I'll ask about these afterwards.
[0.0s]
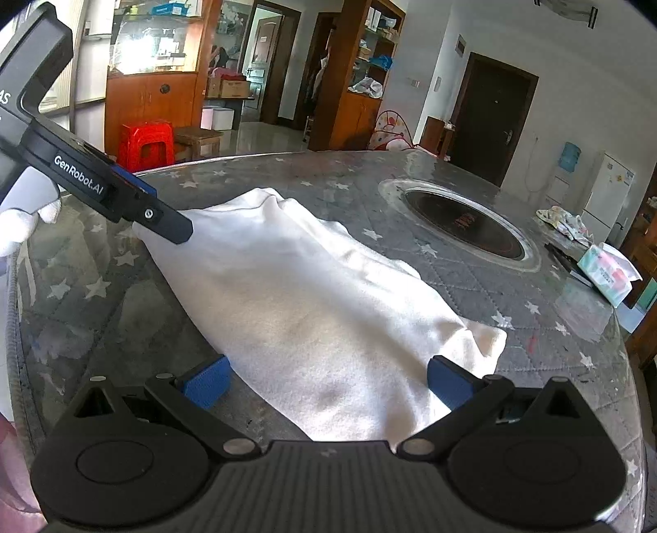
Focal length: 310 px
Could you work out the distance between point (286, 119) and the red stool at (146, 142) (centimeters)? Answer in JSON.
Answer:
{"result_cm": 342.3}
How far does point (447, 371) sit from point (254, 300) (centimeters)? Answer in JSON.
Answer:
{"result_cm": 11.5}
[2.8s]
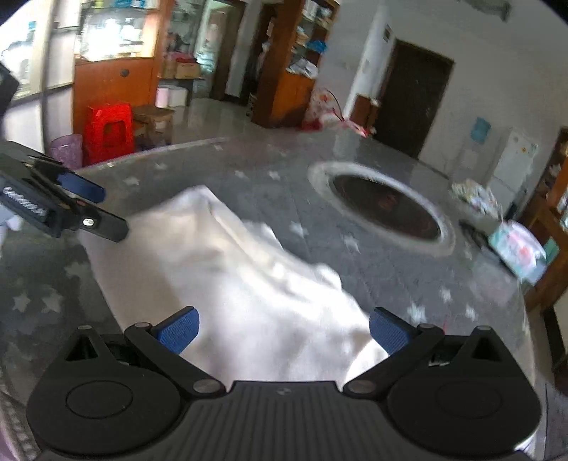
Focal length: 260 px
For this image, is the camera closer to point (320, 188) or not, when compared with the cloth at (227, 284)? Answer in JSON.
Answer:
{"result": false}
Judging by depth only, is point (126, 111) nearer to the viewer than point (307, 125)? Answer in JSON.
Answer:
{"result": true}
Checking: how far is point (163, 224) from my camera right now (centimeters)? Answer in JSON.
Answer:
{"result_cm": 23.4}
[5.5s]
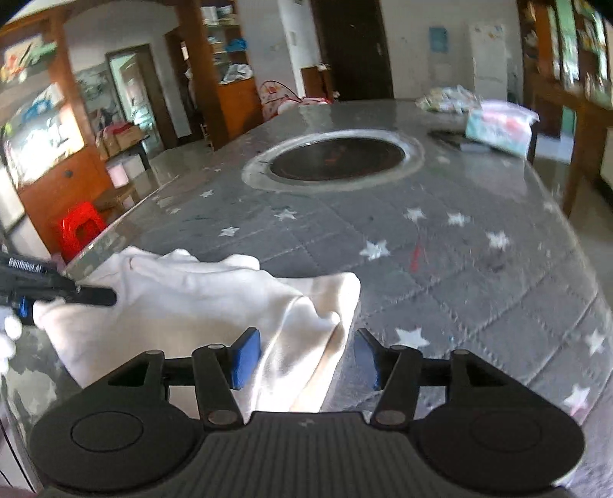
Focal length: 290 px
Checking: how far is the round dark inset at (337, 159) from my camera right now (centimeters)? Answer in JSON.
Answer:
{"result_cm": 45.0}
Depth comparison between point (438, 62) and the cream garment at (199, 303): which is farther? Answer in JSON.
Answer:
{"result": "point (438, 62)"}
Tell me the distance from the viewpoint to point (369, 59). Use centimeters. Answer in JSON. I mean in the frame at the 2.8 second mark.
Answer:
{"result_cm": 299.6}
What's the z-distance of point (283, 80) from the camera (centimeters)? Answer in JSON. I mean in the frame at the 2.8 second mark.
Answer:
{"result_cm": 291.1}
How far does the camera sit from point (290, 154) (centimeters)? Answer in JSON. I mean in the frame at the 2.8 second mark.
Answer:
{"result_cm": 53.9}
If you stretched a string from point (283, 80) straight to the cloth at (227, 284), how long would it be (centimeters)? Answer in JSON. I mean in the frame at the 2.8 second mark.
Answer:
{"result_cm": 345.8}
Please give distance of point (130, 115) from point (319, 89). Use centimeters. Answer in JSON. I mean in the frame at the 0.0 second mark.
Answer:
{"result_cm": 243.1}
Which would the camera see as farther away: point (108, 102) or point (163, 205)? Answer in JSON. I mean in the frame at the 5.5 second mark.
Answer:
{"result": "point (108, 102)"}
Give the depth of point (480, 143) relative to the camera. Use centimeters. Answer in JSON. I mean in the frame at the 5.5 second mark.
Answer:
{"result_cm": 40.8}
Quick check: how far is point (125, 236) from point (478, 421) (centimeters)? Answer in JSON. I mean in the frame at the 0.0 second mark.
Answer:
{"result_cm": 28.8}
